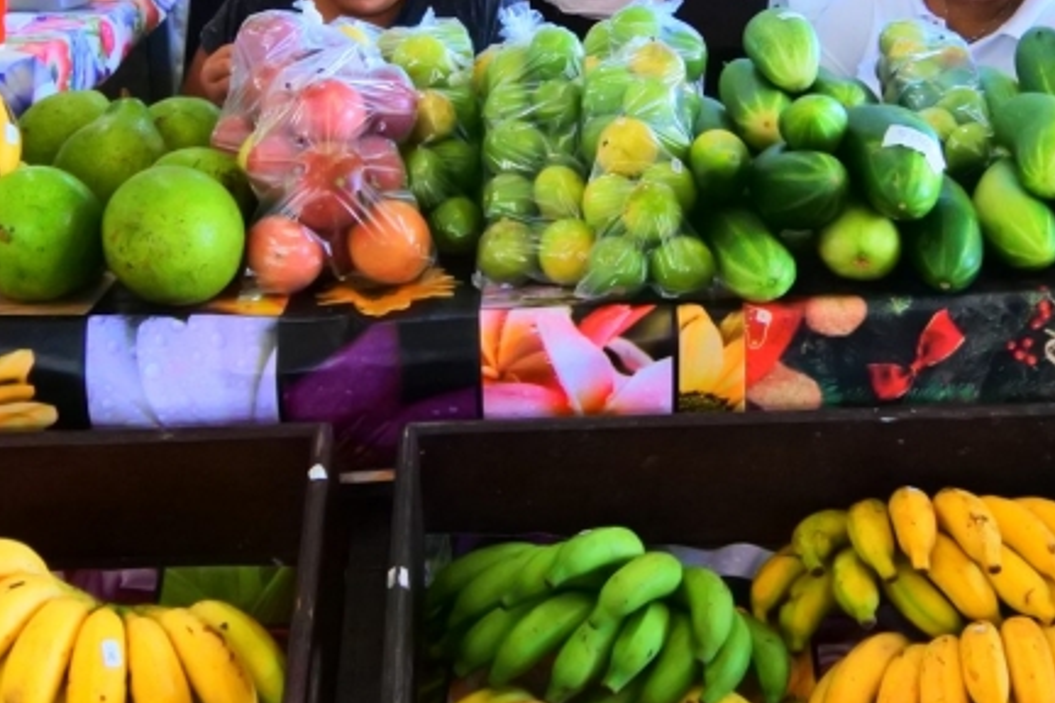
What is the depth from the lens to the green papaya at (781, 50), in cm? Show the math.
Edge pixels: (781, 8), (782, 91)
Physical size across the view ≈ 9.6 cm
Size in the image = √((782 - 781)² + (91 - 8)²) = 83 px
Focal length ≈ 1590 px
Distance from the camera = focal length × physical size / size in the image = 1590 × 9.6 / 83 = 183.9 cm
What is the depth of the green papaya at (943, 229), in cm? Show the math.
Edge pixels: (943, 178), (961, 289)
Physical size across the view ≈ 11.9 cm
Size in the image = √((961 - 943)² + (289 - 178)²) = 112 px
Distance from the camera = focal length × physical size / size in the image = 1590 × 11.9 / 112 = 168.9 cm
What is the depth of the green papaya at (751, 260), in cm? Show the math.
Edge pixels: (710, 217), (783, 296)
Physical size across the view ≈ 11.3 cm
Size in the image = √((783 - 710)² + (296 - 217)²) = 108 px
Distance from the camera = focal length × physical size / size in the image = 1590 × 11.3 / 108 = 166.4 cm
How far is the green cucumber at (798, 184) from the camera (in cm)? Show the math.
Edge pixels: (747, 189), (849, 189)
Physical size across the view ≈ 10.6 cm
Size in the image = 849 - 747 = 102 px
Distance from the camera = focal length × physical size / size in the image = 1590 × 10.6 / 102 = 165.2 cm
